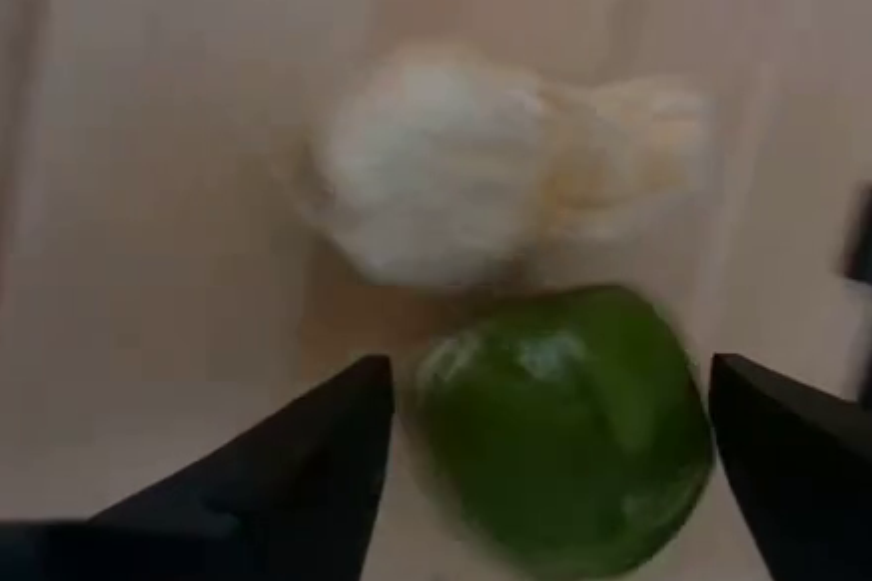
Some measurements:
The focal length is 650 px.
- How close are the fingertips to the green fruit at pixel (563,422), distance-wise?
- My estimate: 0.016 metres.
